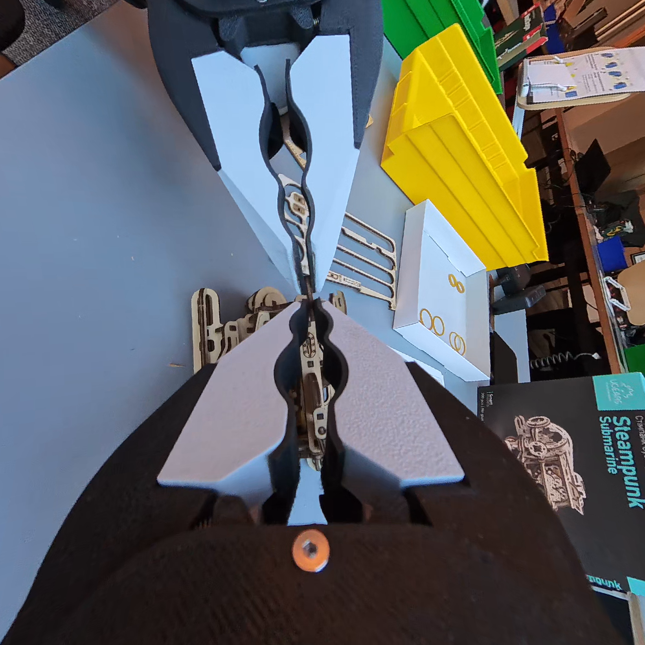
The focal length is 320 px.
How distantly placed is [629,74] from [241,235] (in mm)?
1128

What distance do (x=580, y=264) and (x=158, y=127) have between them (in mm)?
2314

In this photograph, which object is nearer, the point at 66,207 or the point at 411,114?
the point at 66,207

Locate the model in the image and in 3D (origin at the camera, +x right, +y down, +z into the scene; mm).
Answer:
(225,332), at (-57, 6, 183)

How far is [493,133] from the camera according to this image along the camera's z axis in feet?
1.759

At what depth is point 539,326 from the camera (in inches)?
90.08

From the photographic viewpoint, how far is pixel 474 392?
455 millimetres

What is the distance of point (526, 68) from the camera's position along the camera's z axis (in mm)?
923

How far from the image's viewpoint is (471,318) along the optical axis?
0.480m

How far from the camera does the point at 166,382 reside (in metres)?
0.187

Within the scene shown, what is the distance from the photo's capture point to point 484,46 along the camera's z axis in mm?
685

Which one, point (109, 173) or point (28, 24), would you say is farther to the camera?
point (28, 24)

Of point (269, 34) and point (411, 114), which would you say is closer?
point (269, 34)

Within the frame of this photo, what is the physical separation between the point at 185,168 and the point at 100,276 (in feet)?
0.339

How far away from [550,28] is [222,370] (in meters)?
4.678

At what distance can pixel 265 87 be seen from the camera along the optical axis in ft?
0.423

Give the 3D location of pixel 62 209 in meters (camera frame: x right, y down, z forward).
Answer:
(-0.143, -0.062, 0.172)

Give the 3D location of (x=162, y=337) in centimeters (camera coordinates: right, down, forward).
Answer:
(-9.8, 1.0, 19.1)
